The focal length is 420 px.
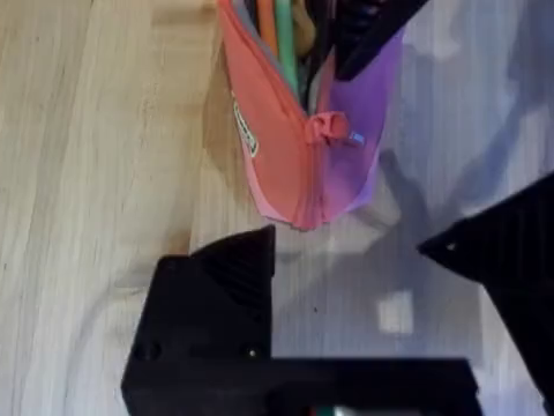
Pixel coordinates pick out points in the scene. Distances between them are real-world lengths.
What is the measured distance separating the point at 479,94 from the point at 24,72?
12.77 inches

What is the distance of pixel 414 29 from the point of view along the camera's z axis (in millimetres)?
313

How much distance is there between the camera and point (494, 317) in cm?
27.1

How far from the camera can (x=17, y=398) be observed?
0.839 feet

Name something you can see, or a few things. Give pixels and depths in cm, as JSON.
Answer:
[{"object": "table", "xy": [37, 173], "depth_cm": 28.4}]

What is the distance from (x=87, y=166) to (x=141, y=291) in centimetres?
9.3

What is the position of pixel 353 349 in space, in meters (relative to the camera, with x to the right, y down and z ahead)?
(0.049, 0.089, 0.265)

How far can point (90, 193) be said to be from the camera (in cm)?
28.2

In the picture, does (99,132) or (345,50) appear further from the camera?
(99,132)

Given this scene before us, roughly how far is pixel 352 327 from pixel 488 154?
0.503ft

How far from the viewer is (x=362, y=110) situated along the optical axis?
233 mm

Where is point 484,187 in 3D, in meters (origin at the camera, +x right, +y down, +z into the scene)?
(0.142, -0.014, 0.289)

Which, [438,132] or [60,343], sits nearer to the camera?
[60,343]

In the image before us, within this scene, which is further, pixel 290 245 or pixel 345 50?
pixel 290 245

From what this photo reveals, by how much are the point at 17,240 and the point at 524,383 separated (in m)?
0.337

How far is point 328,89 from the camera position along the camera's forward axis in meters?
0.216

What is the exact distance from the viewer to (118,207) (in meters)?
0.281

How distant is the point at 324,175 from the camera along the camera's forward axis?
0.718ft
